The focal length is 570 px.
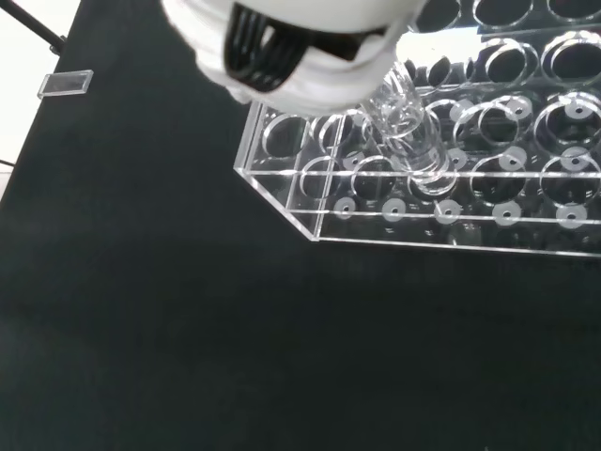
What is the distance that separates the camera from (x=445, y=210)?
24.7cm

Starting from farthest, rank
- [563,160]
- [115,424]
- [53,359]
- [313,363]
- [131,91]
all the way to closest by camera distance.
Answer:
[131,91] → [53,359] → [115,424] → [313,363] → [563,160]

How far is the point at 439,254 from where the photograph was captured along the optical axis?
0.807ft

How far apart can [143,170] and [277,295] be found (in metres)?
0.127

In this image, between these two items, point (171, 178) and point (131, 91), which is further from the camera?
point (131, 91)

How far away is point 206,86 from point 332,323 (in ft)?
0.567

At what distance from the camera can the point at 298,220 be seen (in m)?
0.252

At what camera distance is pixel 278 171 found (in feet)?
0.699

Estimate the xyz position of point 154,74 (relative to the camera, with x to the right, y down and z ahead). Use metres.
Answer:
(-0.096, -0.098, 0.371)

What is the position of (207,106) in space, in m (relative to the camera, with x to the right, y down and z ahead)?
(-0.057, -0.071, 0.340)

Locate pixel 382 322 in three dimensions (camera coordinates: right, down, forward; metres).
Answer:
(0.034, 0.041, 0.245)

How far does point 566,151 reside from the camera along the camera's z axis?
0.753 feet

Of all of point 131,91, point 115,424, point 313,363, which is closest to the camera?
point 313,363

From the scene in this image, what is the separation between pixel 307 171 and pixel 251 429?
115 mm

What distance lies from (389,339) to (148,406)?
12.3 centimetres

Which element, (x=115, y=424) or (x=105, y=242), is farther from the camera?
(x=105, y=242)

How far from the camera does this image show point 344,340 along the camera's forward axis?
249 mm

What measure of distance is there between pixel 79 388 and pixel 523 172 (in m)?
0.240

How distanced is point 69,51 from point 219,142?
0.174 m

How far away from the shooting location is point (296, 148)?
23.8 cm

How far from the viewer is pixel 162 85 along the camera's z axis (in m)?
0.364

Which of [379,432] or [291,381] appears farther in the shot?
[291,381]

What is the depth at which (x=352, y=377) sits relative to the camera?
0.241 m
